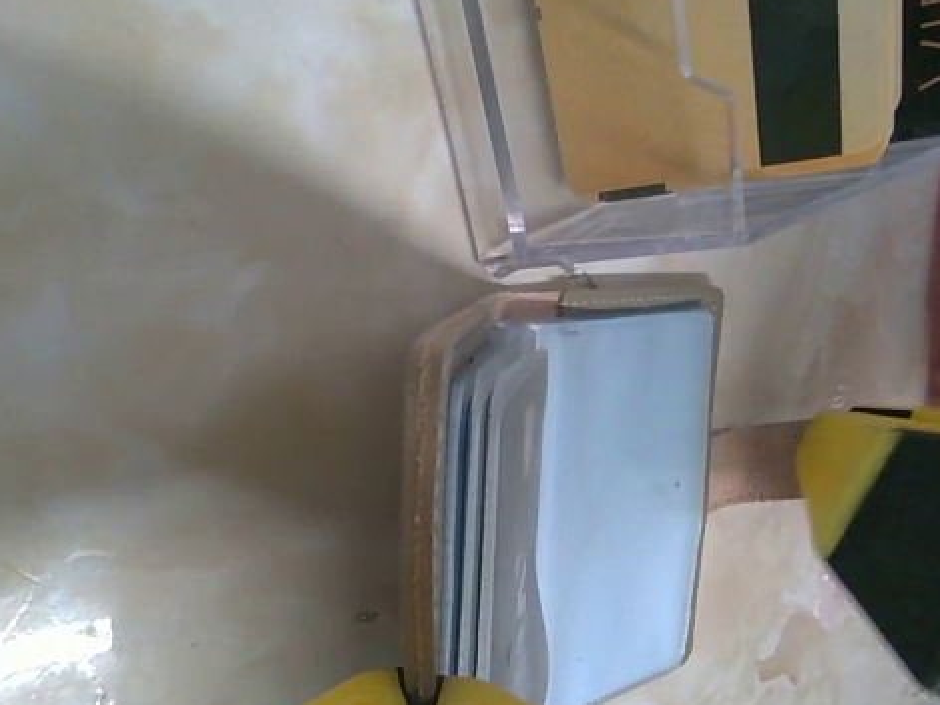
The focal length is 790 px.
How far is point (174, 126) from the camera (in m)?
0.114
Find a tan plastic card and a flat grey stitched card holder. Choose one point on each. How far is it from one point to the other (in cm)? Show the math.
Tan plastic card: pixel (626, 100), depth ≈ 14.3 cm
Flat grey stitched card holder: pixel (600, 490), depth ≈ 16.3 cm
Offset in the image plane ≈ 7.3 cm
Depth offset = 16.3 - 14.3 = 2.0 cm
Straight-line distance = sqrt(offset in the image plane^2 + depth offset^2) = sqrt(7.3^2 + 2.0^2) = 7.6 cm
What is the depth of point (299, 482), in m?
0.140
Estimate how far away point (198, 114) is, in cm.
11.6
